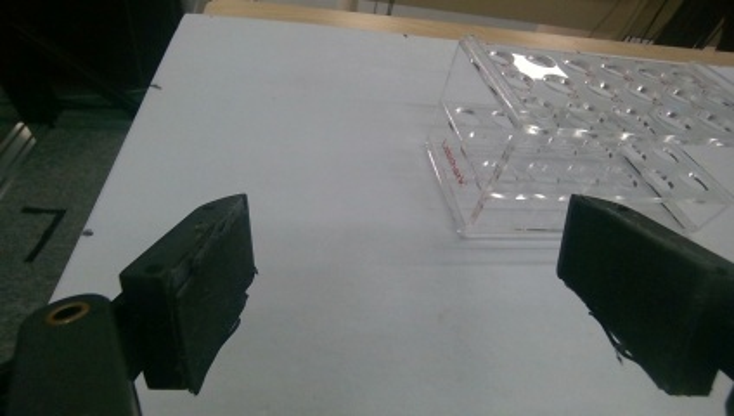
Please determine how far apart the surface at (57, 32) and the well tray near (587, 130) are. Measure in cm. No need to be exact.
139 centimetres.
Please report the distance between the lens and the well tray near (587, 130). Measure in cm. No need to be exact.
16 centimetres.
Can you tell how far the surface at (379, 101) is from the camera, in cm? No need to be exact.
28 centimetres.
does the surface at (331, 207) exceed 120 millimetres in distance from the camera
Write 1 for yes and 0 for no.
1
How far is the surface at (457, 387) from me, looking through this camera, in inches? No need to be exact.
6 inches.
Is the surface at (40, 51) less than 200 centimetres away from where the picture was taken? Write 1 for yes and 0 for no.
1
